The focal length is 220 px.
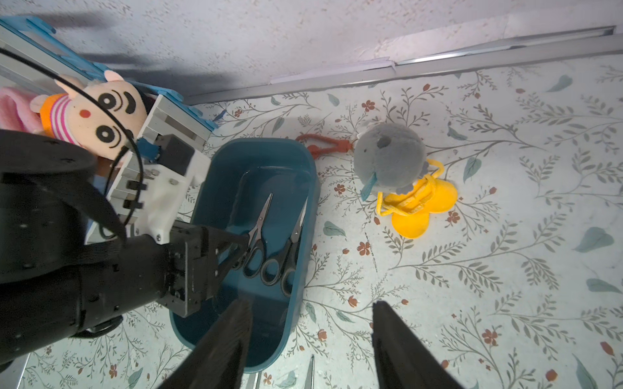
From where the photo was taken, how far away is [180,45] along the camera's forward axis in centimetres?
38.6

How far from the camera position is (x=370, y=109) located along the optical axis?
327 mm

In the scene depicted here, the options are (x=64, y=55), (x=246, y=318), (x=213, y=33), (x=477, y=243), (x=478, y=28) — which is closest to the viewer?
(x=246, y=318)

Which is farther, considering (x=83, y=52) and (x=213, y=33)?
(x=83, y=52)

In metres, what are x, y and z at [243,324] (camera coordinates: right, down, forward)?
(-0.027, 0.052, 0.091)

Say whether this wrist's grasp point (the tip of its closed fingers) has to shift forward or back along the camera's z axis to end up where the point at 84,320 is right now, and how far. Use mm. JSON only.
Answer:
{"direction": "forward", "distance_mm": 58}

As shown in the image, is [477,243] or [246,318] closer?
[246,318]

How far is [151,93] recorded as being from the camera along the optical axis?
1.151ft

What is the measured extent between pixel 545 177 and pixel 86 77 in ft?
2.332

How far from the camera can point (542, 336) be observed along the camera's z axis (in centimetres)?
20.6

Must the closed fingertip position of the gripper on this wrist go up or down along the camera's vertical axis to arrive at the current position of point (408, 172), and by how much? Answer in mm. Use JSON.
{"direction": "up", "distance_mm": 68}

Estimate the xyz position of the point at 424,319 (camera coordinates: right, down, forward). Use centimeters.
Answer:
(12.7, 13.2, 23.9)

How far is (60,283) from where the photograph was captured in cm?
14.3

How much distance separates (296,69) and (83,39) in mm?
391

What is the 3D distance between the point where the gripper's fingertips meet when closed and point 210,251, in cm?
16.3

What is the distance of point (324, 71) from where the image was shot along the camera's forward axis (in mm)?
383

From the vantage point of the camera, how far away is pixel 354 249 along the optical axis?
28.2cm

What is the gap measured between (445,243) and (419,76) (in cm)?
22.5

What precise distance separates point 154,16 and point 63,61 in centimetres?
21.8

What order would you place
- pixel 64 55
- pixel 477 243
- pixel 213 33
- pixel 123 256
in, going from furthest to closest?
pixel 64 55 → pixel 213 33 → pixel 477 243 → pixel 123 256

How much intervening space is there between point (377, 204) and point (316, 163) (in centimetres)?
11.4

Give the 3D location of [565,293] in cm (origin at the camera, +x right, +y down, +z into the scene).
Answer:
(24.6, 9.2, 20.8)

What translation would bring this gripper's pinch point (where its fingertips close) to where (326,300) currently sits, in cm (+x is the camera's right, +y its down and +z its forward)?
(2.2, 7.9, 18.1)

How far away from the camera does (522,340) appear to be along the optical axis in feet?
0.688

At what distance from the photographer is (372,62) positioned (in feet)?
1.173

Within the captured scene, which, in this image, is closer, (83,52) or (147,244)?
(147,244)

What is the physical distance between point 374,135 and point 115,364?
1.697 feet
